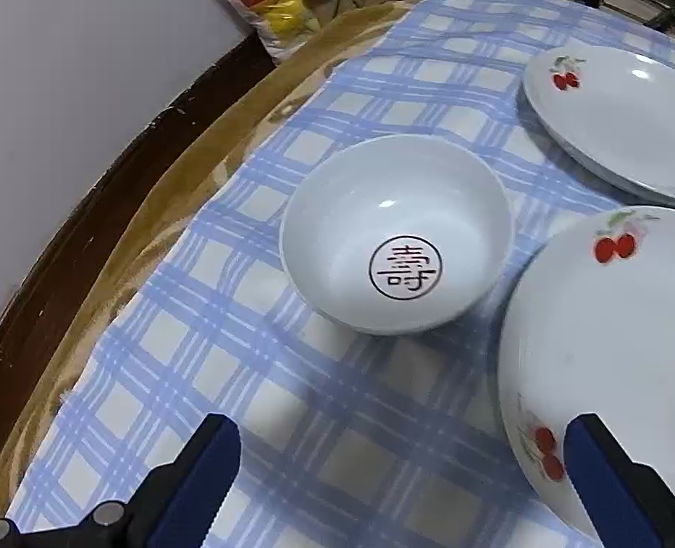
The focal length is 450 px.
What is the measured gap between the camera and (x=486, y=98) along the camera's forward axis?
303 millimetres

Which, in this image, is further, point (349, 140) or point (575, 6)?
point (575, 6)

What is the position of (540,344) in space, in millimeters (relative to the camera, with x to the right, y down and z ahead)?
(103, 36, 210)

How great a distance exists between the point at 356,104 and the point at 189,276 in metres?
0.185

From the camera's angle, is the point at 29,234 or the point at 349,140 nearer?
the point at 349,140

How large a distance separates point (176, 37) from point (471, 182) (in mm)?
1008

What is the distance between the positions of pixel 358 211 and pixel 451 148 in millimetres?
64

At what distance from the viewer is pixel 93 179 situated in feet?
3.077

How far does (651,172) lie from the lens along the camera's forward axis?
243 millimetres

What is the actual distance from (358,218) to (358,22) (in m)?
0.341

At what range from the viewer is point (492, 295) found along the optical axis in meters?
0.230

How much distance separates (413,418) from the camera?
20.9 centimetres

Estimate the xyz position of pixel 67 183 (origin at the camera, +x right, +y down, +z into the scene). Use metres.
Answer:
(-0.626, -0.211, 0.879)

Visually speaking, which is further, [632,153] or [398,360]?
[632,153]

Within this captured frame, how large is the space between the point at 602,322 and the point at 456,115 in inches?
6.99

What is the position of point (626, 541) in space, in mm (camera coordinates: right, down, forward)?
(54, 52, 61)

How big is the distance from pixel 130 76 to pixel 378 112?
839 mm

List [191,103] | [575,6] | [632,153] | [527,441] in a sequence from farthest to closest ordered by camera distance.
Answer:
[191,103] > [575,6] > [632,153] > [527,441]

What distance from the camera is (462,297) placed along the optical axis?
23.0 centimetres

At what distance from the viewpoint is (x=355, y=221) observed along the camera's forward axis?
255 mm

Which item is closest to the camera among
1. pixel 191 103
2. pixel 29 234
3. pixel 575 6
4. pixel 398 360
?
pixel 398 360

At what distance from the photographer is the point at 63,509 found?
0.221m

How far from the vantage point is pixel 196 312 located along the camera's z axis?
27.2 cm
